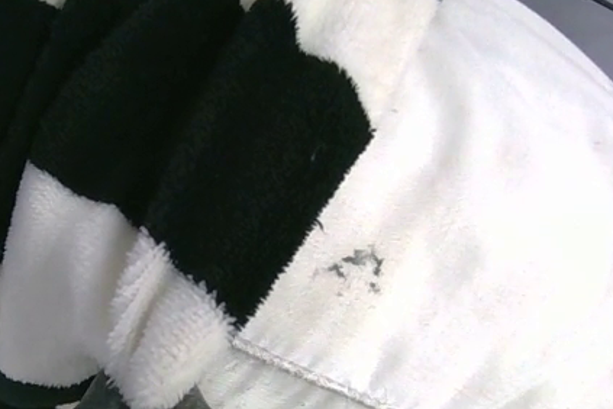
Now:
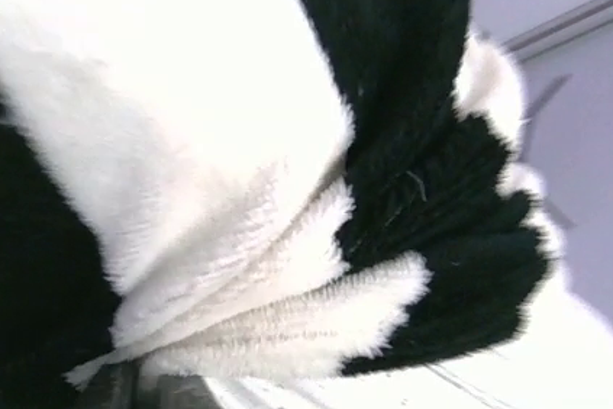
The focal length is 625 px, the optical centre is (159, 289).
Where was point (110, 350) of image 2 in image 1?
moved
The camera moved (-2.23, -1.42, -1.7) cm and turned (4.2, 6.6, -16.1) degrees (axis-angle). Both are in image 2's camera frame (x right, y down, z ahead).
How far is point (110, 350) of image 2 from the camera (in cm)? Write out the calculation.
Same point in image 1: it moved, so can't triangulate
Depth by eye ~ 12.8 cm
